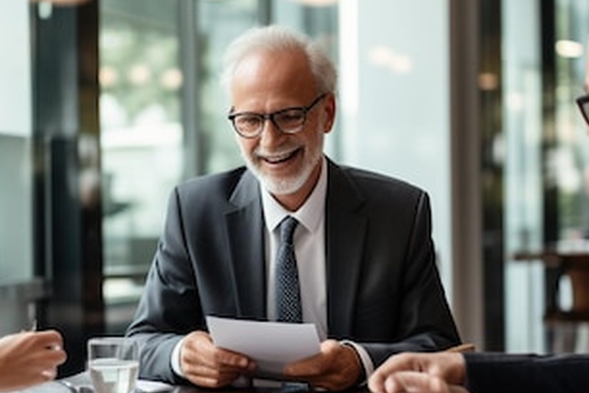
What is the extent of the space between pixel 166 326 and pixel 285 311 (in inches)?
10.3

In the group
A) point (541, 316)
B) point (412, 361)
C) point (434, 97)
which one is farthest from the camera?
point (541, 316)

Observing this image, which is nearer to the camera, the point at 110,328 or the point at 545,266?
the point at 110,328

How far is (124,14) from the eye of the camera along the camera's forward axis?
5.23 meters

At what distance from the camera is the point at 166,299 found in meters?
2.86

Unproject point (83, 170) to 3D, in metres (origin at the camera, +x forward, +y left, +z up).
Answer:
(4.58, 0.73, 0.09)

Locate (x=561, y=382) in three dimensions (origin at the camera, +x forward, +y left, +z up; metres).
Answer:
(2.16, -0.43, -0.30)

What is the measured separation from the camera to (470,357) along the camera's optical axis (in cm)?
217

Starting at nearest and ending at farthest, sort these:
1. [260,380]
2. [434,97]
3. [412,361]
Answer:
[412,361] < [260,380] < [434,97]

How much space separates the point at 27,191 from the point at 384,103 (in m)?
2.40

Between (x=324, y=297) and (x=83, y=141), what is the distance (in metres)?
1.93

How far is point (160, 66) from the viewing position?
218 inches

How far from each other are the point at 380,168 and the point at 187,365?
408 cm

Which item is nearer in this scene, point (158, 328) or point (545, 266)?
point (158, 328)

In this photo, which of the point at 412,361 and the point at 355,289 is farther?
the point at 355,289

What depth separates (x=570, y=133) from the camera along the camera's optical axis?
12.1 metres

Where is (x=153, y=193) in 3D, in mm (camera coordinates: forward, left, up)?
(5451, 579, 12)

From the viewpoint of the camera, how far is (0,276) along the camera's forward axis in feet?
14.6

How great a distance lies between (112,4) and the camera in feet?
16.8

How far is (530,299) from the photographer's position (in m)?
9.57

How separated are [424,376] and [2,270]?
269 cm

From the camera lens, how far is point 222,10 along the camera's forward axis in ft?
19.8

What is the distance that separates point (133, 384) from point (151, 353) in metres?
0.41
